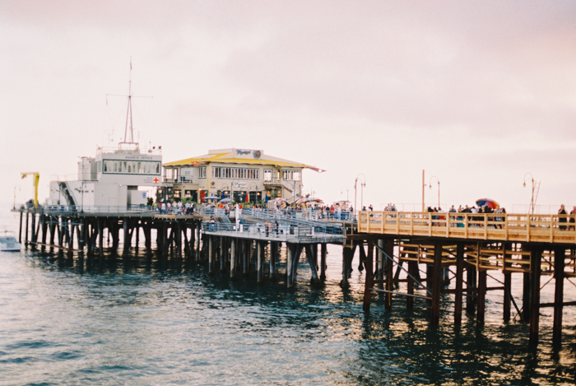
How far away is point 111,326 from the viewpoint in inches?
1195

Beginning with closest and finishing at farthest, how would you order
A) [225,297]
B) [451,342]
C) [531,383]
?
[531,383]
[451,342]
[225,297]

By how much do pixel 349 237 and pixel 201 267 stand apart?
24.3 m

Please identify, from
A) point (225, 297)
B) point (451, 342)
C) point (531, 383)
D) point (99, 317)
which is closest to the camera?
point (531, 383)

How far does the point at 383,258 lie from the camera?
133 ft

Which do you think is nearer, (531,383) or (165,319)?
(531,383)

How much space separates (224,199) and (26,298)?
82.9 feet

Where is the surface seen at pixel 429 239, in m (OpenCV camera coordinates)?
(7.28, 2.42, 29.77)

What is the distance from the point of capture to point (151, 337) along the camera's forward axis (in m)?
28.2

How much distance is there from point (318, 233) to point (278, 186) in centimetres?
3282

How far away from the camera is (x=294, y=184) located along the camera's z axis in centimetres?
7662

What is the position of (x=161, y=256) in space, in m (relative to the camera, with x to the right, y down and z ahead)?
(-14.10, 7.07, 64.38)

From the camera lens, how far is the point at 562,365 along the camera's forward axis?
24.0 meters

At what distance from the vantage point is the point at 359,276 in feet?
165

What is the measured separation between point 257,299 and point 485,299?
15.1 metres

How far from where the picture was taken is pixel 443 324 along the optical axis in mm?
30688

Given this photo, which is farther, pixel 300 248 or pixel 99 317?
pixel 300 248

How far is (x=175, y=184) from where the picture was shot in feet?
249

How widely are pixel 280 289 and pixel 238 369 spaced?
17489 millimetres

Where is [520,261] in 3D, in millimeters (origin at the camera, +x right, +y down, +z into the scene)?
(10850, 3188, 26922)

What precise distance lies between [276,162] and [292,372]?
53.4 m

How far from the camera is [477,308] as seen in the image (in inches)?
1194

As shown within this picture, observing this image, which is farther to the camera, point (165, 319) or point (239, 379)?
point (165, 319)
